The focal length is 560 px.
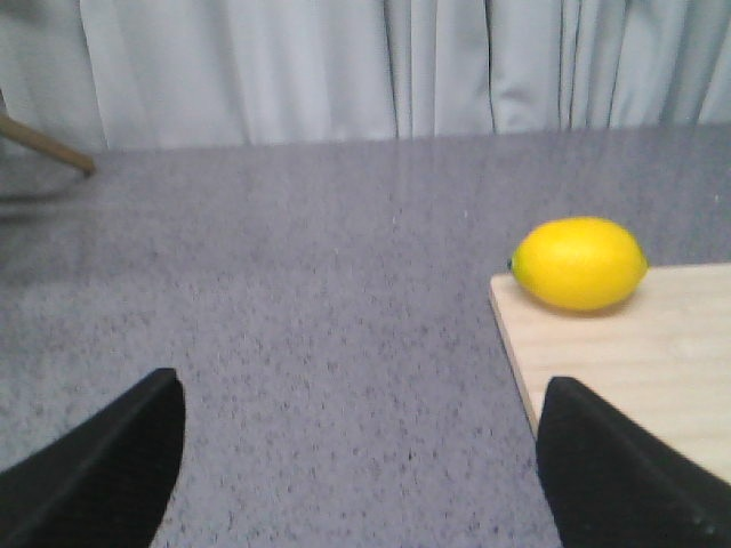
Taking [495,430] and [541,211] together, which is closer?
[495,430]

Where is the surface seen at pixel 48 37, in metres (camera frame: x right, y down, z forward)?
(-0.354, -0.239, 0.634)

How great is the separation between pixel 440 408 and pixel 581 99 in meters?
0.480

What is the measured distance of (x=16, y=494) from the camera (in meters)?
0.068

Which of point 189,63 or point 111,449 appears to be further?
point 189,63

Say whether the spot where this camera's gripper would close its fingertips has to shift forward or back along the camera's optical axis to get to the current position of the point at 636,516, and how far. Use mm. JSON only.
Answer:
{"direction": "back", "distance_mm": 34}

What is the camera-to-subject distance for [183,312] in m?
0.453

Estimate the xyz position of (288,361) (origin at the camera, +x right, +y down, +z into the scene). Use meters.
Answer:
(-0.056, 0.079, 0.404)

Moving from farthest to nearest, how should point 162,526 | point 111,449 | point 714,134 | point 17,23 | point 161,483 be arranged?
point 714,134
point 17,23
point 162,526
point 161,483
point 111,449

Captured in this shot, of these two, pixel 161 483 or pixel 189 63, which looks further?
pixel 189 63

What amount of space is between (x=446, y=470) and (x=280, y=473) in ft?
0.317

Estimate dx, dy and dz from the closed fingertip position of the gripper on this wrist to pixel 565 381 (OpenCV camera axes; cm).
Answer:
(4.0, -0.7, -0.5)

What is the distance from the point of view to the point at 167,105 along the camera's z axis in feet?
2.244

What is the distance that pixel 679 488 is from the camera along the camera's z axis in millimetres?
77

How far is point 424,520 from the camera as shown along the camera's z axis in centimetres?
30.5

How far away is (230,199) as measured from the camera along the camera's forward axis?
602 mm

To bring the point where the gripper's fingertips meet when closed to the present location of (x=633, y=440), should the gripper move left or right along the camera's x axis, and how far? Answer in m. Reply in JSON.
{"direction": "right", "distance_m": 0.042}

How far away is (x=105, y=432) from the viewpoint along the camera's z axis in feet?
0.278

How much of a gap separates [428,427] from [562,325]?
120 millimetres

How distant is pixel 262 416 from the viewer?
1.200 feet

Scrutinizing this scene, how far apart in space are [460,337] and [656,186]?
30.9 cm

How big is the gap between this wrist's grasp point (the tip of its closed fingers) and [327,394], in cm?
27.0

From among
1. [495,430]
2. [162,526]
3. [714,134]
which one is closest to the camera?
[162,526]

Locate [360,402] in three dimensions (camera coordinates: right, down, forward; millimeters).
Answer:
(-4, 100, 370)

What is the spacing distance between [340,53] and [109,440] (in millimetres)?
628

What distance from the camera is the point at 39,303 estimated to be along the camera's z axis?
0.473 metres

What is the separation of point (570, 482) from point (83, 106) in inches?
28.46
